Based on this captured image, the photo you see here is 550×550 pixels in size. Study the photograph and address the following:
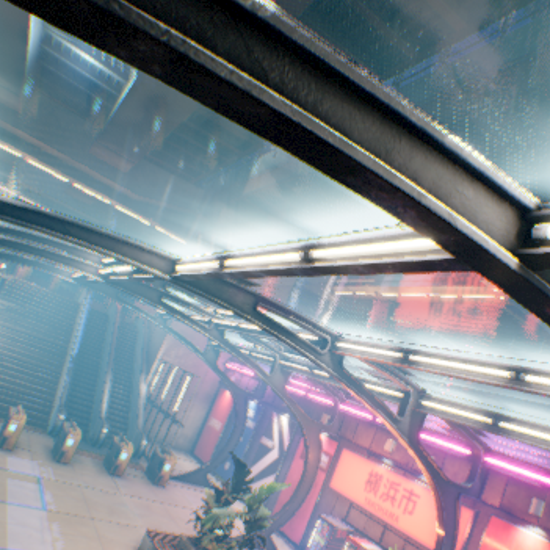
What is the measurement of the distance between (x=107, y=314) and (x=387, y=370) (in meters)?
27.6

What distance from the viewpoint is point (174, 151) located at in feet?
96.5

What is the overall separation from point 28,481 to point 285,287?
20.9m

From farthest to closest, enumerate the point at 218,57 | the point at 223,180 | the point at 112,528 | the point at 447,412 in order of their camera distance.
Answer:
the point at 223,180
the point at 112,528
the point at 447,412
the point at 218,57

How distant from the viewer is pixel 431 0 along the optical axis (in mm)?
12373

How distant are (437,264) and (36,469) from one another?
61.4 feet

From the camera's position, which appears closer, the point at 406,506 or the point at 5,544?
the point at 5,544

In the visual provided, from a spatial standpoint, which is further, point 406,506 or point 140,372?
point 140,372

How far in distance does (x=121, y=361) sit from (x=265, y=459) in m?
12.7

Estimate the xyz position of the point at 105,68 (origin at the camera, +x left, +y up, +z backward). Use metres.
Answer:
(6.60, 8.09, -22.85)

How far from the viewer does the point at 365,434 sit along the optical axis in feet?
60.3

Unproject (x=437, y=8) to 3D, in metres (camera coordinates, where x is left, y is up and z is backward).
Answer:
(-3.94, 6.20, -12.50)

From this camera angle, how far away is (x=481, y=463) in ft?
41.1

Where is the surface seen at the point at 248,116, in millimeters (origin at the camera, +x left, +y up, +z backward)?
(90, 619, -2173)

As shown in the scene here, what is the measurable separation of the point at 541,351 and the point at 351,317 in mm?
15602

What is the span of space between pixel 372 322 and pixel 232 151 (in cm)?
1838

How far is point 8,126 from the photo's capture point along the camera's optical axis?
2884cm

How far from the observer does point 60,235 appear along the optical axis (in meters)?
8.37

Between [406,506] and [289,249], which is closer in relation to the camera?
[289,249]

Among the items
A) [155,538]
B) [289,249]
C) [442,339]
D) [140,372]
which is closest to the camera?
[289,249]

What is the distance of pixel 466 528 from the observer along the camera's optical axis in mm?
12684

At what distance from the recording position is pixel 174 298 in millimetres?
16377

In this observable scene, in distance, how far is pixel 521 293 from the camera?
2.92m
